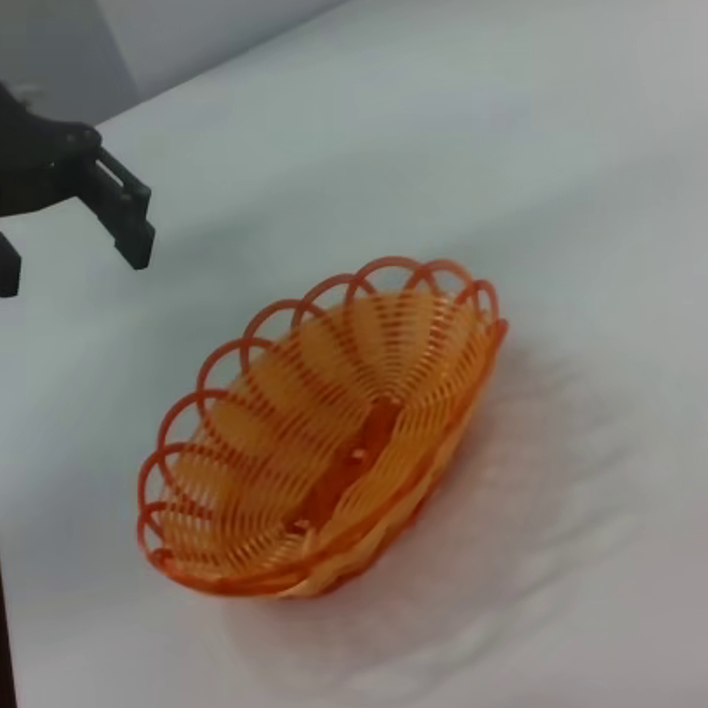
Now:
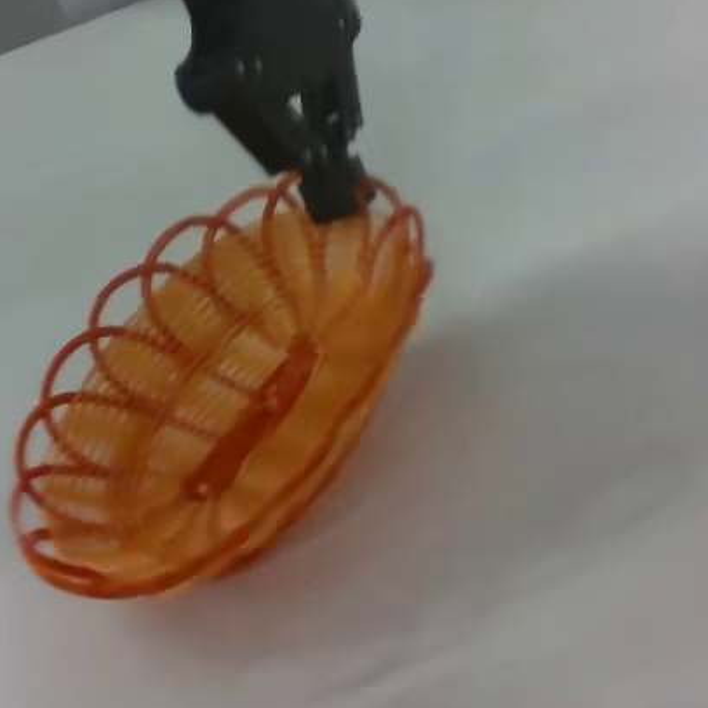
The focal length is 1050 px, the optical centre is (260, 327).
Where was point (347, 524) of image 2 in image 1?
[434, 540]
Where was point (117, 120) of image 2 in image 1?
[191, 185]
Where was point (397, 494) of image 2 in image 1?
[478, 510]
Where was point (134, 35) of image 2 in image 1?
[199, 103]
